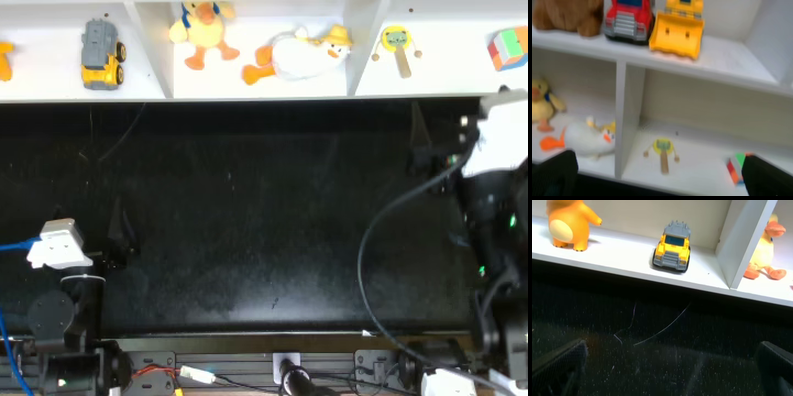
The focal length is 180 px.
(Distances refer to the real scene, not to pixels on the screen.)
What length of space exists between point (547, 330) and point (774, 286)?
0.409 metres

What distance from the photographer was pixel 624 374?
0.244 metres

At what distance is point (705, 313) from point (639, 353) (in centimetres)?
18.6

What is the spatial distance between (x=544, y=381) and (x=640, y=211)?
42.6cm

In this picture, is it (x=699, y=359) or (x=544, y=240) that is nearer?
(x=699, y=359)

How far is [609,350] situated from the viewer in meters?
0.273

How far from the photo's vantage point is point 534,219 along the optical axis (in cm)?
43.0

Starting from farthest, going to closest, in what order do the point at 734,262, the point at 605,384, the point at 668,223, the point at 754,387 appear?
1. the point at 668,223
2. the point at 734,262
3. the point at 754,387
4. the point at 605,384

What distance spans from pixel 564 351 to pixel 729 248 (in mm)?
329

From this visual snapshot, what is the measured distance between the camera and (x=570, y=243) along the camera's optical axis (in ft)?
1.084

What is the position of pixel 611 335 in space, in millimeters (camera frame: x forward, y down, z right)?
(299, 64, -88)

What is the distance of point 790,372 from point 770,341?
33.2 centimetres

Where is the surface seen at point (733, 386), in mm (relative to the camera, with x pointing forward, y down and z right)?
(255, 129, 103)

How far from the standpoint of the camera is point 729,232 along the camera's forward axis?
35.7 centimetres

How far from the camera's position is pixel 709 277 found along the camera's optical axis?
320 mm

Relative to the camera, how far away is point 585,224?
310mm

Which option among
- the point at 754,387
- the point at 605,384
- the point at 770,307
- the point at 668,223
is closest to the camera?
the point at 605,384

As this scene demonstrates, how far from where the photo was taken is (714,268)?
0.356 m

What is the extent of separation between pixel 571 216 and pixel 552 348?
0.214 metres

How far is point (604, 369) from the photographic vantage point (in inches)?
9.64

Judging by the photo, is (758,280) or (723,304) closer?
(758,280)

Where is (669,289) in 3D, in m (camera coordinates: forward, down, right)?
(0.455, -0.022, 0.017)

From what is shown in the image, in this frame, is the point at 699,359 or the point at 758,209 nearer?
the point at 758,209
